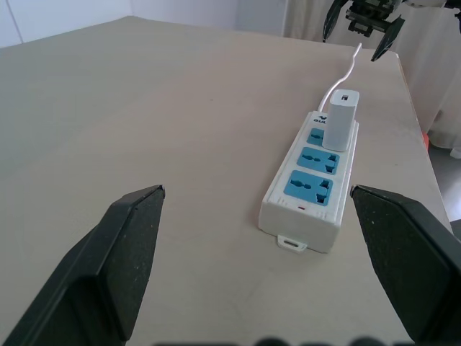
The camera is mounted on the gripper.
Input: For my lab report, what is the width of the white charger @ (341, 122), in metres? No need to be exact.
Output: Looks like 0.02 metres.
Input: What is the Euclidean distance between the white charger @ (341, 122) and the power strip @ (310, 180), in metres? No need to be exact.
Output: Close to 0.06 metres.
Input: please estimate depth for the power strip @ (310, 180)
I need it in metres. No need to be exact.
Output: It's roughly 0.22 metres from the lens.
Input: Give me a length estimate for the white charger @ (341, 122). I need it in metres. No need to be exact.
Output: Estimated 0.06 metres.
